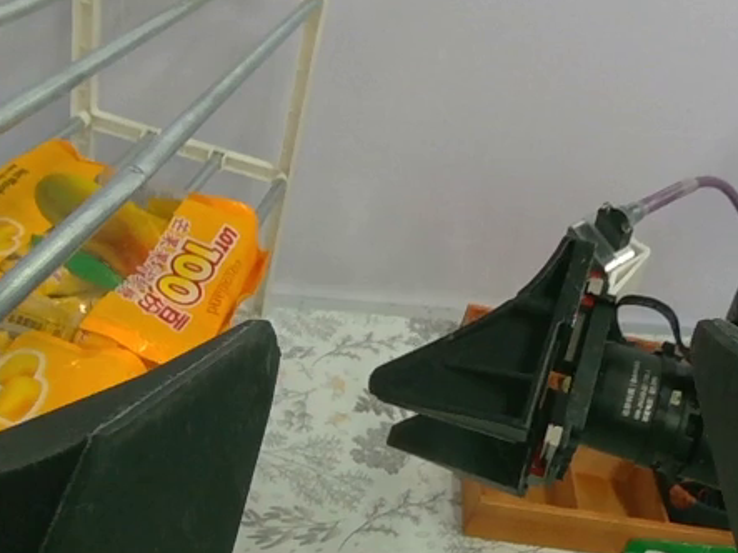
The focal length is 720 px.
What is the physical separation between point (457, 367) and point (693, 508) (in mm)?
401

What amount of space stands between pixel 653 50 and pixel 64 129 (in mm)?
556

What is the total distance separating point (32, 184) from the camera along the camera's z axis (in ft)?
1.43

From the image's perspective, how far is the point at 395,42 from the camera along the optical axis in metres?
0.66

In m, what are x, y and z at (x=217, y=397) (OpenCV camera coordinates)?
(-0.024, 0.019, 0.123)

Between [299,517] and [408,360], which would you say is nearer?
[408,360]

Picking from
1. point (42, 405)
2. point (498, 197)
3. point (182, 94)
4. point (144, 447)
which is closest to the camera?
point (144, 447)

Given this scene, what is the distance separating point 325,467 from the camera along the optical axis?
641mm

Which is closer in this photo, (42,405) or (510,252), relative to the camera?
(42,405)

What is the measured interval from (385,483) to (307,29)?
0.38 metres

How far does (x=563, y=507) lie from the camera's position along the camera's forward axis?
1.934ft

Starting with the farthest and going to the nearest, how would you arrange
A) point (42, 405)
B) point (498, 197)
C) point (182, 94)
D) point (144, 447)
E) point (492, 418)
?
point (498, 197) → point (182, 94) → point (42, 405) → point (492, 418) → point (144, 447)

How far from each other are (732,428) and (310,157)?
637 millimetres

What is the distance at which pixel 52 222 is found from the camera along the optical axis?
0.42 metres

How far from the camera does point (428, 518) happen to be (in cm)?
61.7

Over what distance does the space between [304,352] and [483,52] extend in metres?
0.35

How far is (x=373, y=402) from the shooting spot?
2.334 feet

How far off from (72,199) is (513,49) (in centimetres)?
42.4

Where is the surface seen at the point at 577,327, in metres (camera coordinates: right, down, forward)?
(0.100, 0.025, 0.335)

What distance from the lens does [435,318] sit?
831mm

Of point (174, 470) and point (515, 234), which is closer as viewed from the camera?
point (174, 470)

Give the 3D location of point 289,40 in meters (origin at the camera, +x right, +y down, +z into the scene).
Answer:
(-0.067, -0.206, 0.636)

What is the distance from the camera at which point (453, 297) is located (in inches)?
33.83
